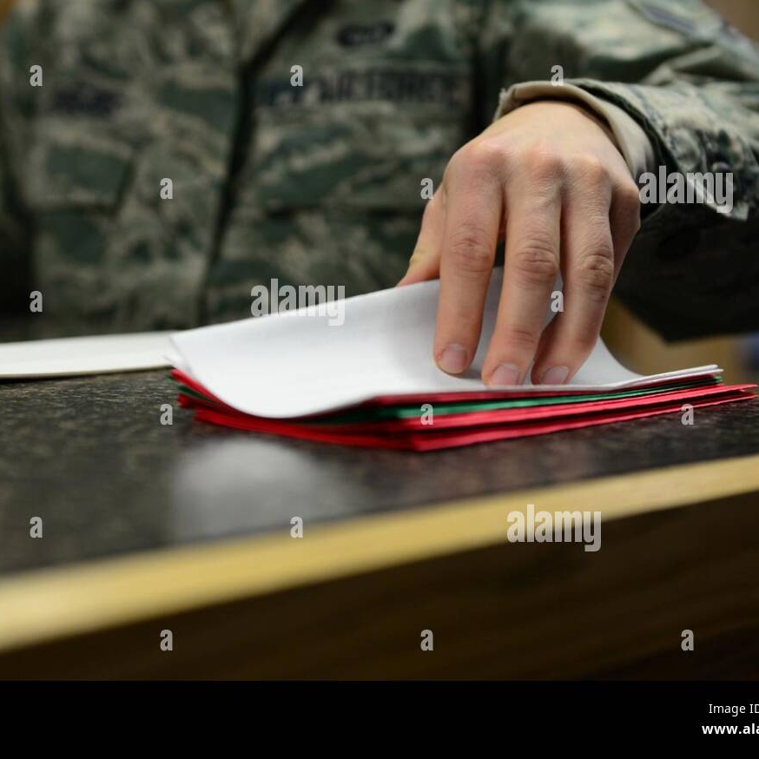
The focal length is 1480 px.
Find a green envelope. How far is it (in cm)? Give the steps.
Pixel: (479, 406)
Endpoints: (186, 393), (719, 379)
Span in the image = sqrt((719 - 186)^2 + (393 - 379)^2) = 533 px
Real span ≈ 18.6 cm
Distance = focal length * real span / span in the image = 1480 * 18.6 / 533 = 51.6 cm
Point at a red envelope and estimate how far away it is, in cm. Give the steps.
Pixel: (477, 431)
Endpoints: (196, 417), (752, 394)
Span in the image = sqrt((752 - 196)^2 + (417 - 394)^2) = 556 px
Real span ≈ 20.0 cm
Distance = focal length * real span / span in the image = 1480 * 20.0 / 556 = 53.2 cm
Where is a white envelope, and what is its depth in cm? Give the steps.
Pixel: (361, 355)
Endpoints: (176, 355), (718, 368)
Span in the image = sqrt((718 - 176)^2 + (368 - 355)^2) = 542 px
Real span ≈ 21.1 cm
Distance = focal length * real span / span in the image = 1480 * 21.1 / 542 = 57.6 cm
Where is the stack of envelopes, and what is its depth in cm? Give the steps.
Pixel: (402, 379)
Endpoints: (176, 366), (749, 398)
Span in the image = sqrt((749 - 176)^2 + (398 - 366)^2) = 574 px
Real span ≈ 21.9 cm
Distance = focal length * real span / span in the image = 1480 * 21.9 / 574 = 56.5 cm
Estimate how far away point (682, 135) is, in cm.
68.9
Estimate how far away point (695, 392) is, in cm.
59.9
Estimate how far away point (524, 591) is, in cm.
44.4
